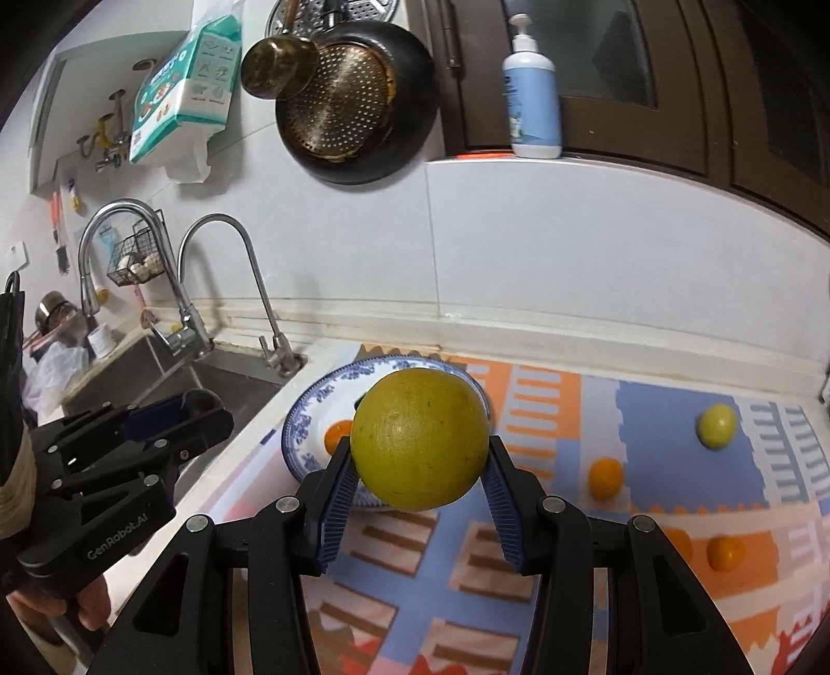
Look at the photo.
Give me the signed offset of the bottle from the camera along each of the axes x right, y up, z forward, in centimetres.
(11.7, 27.4, 23.5)

